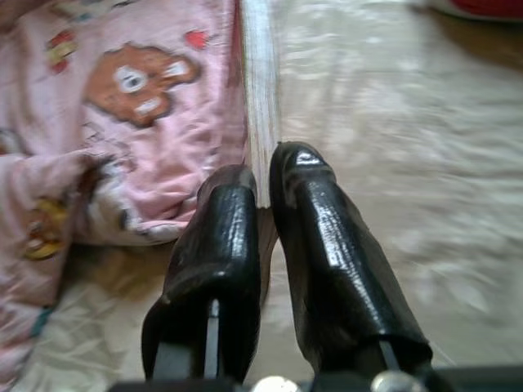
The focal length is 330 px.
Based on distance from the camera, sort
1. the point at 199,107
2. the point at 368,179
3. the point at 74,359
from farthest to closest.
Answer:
the point at 199,107 > the point at 368,179 > the point at 74,359

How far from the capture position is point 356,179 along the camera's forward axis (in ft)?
1.402

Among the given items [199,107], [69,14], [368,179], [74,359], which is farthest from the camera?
[69,14]

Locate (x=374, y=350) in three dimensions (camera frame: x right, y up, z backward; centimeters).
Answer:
(2.3, -3.2, -6.5)

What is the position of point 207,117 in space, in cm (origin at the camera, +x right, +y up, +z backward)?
(-7.5, 11.1, -47.7)

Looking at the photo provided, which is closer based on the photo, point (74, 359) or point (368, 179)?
point (74, 359)

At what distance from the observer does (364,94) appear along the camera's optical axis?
0.512m

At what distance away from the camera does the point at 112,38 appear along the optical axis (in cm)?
63.7

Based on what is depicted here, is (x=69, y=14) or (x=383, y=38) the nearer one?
(x=383, y=38)

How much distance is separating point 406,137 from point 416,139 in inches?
0.56

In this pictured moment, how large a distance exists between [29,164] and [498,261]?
1.761ft

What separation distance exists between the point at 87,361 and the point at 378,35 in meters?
0.662

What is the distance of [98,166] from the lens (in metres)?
0.364

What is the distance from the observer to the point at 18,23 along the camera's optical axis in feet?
2.259

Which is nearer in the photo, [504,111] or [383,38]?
[504,111]

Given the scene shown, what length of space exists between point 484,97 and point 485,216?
0.709 ft

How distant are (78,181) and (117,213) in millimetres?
55

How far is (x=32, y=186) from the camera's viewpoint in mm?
363

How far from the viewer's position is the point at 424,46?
56.5cm

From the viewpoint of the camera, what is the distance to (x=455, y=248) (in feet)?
1.192

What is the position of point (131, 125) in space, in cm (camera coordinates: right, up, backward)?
(-19.5, 10.3, -50.2)

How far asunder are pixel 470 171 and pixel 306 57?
0.324 metres

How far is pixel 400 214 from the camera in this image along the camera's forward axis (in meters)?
0.394
